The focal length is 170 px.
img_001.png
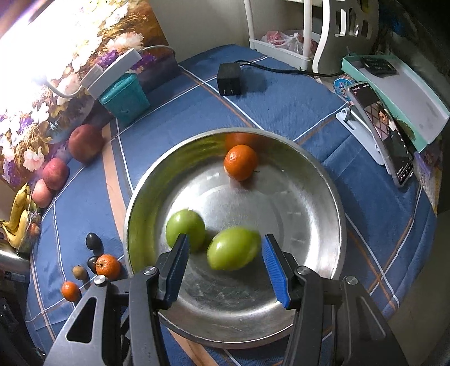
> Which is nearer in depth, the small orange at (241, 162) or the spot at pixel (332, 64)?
the small orange at (241, 162)
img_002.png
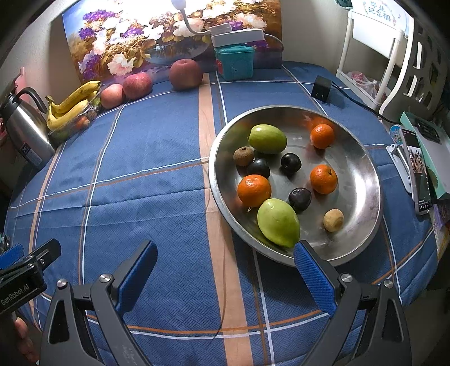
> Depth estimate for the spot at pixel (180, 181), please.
0.222 m
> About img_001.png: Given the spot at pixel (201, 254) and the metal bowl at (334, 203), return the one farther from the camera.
the spot at pixel (201, 254)
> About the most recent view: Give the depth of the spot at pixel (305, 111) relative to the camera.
0.233 m
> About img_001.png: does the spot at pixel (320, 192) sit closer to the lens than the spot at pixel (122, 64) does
yep
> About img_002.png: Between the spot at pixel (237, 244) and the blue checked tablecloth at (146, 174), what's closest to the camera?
the spot at pixel (237, 244)
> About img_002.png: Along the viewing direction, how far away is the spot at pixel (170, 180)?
0.224 m
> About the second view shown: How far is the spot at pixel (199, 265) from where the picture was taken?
0.171 m
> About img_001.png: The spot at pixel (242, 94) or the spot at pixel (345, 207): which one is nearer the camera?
the spot at pixel (345, 207)
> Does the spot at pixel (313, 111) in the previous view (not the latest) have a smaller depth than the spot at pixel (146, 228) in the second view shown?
nope
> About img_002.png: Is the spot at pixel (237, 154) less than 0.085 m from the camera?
nope
